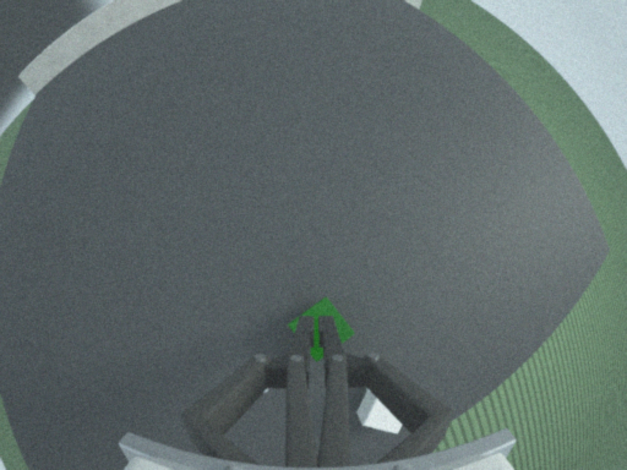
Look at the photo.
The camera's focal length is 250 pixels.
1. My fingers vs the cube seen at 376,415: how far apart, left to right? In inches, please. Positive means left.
-1.8
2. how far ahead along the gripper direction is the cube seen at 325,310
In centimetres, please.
2.6
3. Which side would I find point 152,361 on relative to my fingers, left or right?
left
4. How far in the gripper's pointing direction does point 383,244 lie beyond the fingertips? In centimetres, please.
8.1
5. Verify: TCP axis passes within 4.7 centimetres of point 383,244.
No.
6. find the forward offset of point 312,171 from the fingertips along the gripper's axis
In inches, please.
4.3
